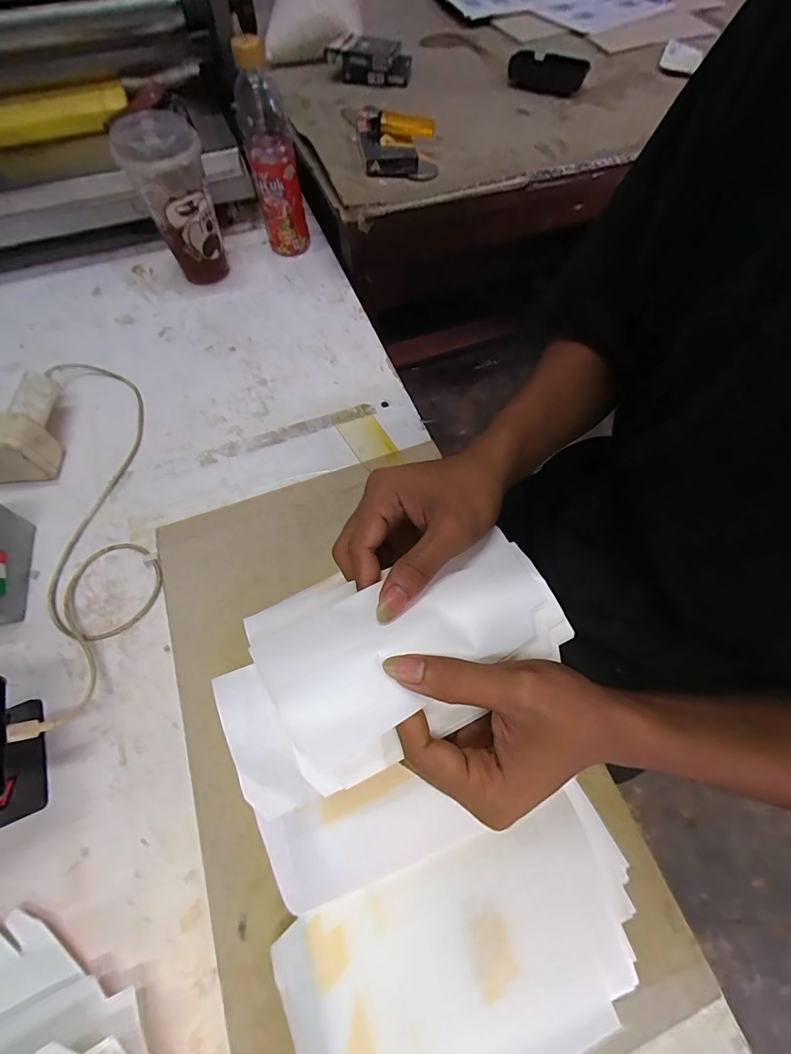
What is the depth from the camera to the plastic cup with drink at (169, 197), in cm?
49.3
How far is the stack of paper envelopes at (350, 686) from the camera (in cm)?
24.0
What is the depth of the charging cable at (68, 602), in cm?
38.3
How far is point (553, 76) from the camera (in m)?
0.597
